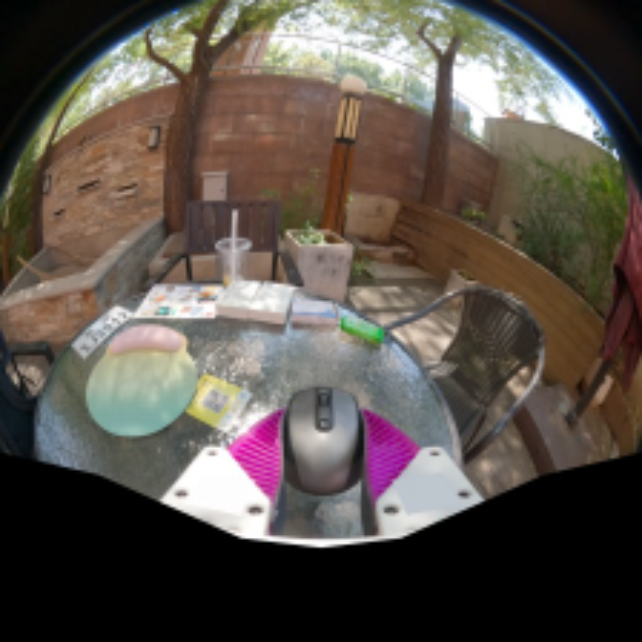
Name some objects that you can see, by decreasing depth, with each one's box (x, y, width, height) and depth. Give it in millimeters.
1. white square planter: [444, 269, 35, 41]; 2326 mm
2. wooden lamp post: [321, 75, 46, 160]; 1899 mm
3. white square planter: [284, 229, 69, 72]; 1841 mm
4. dark slatted chair: [152, 201, 149, 86]; 1081 mm
5. dark slatted chair: [387, 287, 158, 174]; 799 mm
6. clear plastic cup: [215, 238, 37, 49]; 566 mm
7. white book: [289, 298, 49, 29]; 536 mm
8. colorful paper sheet: [135, 284, 89, 34]; 529 mm
9. white book: [246, 281, 49, 43]; 523 mm
10. green plastic object: [341, 315, 43, 29]; 515 mm
11. white book: [215, 281, 46, 37]; 511 mm
12. yellow packet: [186, 375, 63, 55]; 334 mm
13. green plastic object: [86, 350, 112, 89]; 301 mm

